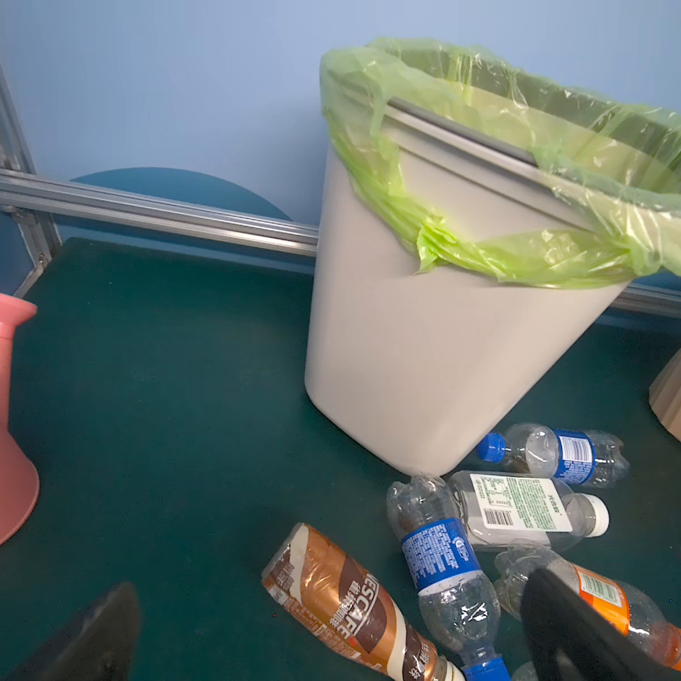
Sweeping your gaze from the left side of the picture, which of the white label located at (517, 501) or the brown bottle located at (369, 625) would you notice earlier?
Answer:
The brown bottle
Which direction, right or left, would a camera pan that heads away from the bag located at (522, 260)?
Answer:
Left
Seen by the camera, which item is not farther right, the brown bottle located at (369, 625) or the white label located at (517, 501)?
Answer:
The brown bottle
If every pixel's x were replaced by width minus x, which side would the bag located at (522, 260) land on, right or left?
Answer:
Left
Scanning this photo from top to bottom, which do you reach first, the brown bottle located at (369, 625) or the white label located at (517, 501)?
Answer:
The white label
